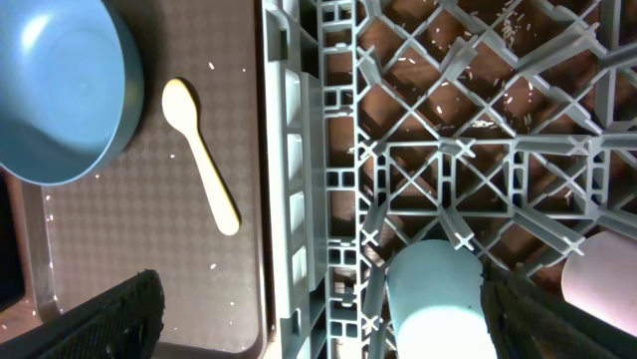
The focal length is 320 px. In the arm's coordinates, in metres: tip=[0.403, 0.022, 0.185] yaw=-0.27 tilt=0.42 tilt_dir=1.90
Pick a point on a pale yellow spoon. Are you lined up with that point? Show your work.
Pale yellow spoon: pixel (177, 104)
Spot straight below the gripper: (365, 209)
Gap right in the picture ≈ -0.186 m
Gap up in the picture ≈ 0.087 m
Picture right, in the arm's axes = (cos(yaw), sin(yaw)) = (cos(-0.27), sin(-0.27)) = (0.964, -0.267)
Picture up, in the arm's axes = (-sin(yaw), cos(yaw)) = (0.267, 0.964)
Move = gap right × picture right + gap up × picture up = -0.186 × (0.964, -0.267) + 0.087 × (0.267, 0.964) = (-0.156, 0.134) m
Target = tip + move = (0.403, 0.022) + (-0.156, 0.134) = (0.247, 0.156) m
Distance to move = √((-0.156)² + 0.134²) = 0.206 m
Lined up (within 0.02 m)? 0.206 ≥ 0.02, so no
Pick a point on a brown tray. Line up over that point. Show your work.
Brown tray: pixel (122, 222)
Spot straight below the gripper: (365, 209)
Gap right in the picture ≈ -0.267 m
Gap up in the picture ≈ -0.037 m
Picture right, in the arm's axes = (cos(yaw), sin(yaw)) = (cos(-0.27), sin(-0.27)) = (0.964, -0.267)
Picture up, in the arm's axes = (-sin(yaw), cos(yaw)) = (0.267, 0.964)
Move = gap right × picture right + gap up × picture up = -0.267 × (0.964, -0.267) + (-0.037) × (0.267, 0.964) = (-0.267, 0.036) m
Target = tip + move = (0.403, 0.022) + (-0.267, 0.036) = (0.136, 0.058) m
Distance to move = √((-0.267)² + 0.036²) = 0.269 m
Lined up before moving (within 0.02 m)? 0.269 ≥ 0.02, so no
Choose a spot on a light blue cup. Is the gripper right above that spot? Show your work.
Light blue cup: pixel (72, 84)
Spot straight below the gripper: (365, 209)
Gap right in the picture ≈ -0.319 m
Gap up in the picture ≈ 0.112 m
Picture right, in the arm's axes = (cos(yaw), sin(yaw)) = (cos(-0.27), sin(-0.27)) = (0.964, -0.267)
Picture up, in the arm's axes = (-sin(yaw), cos(yaw)) = (0.267, 0.964)
Move = gap right × picture right + gap up × picture up = -0.319 × (0.964, -0.267) + 0.112 × (0.267, 0.964) = (-0.278, 0.193) m
Target = tip + move = (0.403, 0.022) + (-0.278, 0.193) = (0.125, 0.215) m
Distance to move = √((-0.278)² + 0.193²) = 0.338 m
Lined up (within 0.02 m)? 0.338 ≥ 0.02, so no
